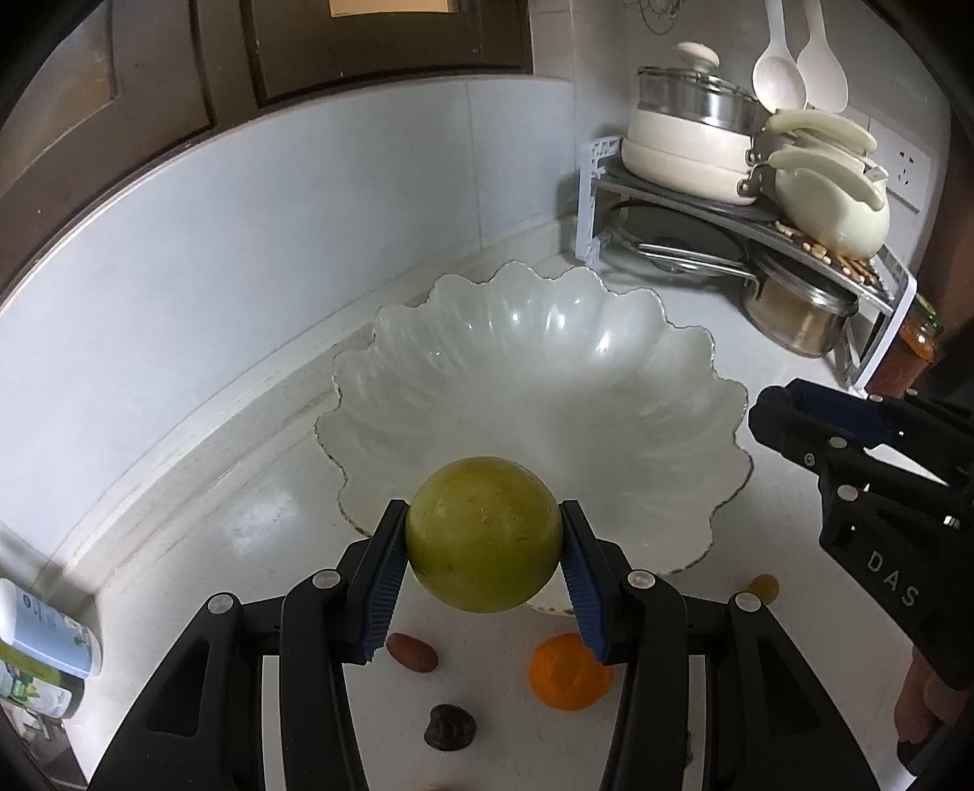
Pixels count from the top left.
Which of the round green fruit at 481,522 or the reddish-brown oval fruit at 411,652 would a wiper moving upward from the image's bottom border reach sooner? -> the reddish-brown oval fruit
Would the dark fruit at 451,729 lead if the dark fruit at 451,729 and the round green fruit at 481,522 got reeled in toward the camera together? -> no
